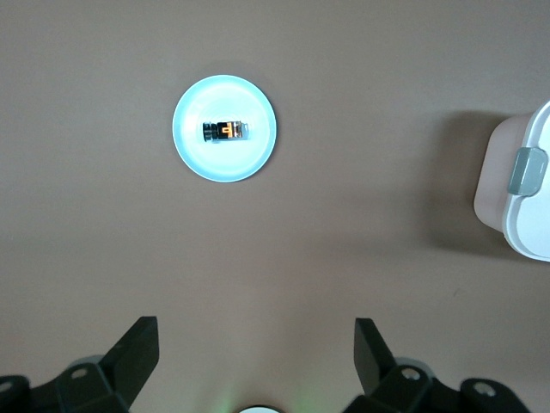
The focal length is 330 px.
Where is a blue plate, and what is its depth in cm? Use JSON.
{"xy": [222, 98], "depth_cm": 58.6}
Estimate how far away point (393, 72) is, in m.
0.574
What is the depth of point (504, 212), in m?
0.476
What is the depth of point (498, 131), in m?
0.553
